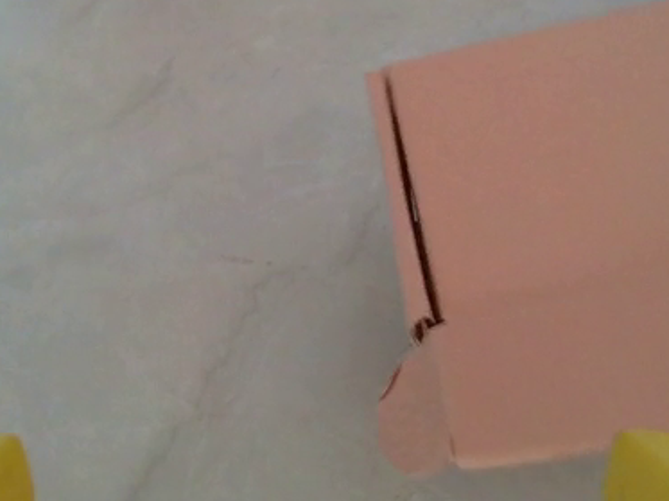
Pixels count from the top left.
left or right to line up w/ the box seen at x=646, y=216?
right

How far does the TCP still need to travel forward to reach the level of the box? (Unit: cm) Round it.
10

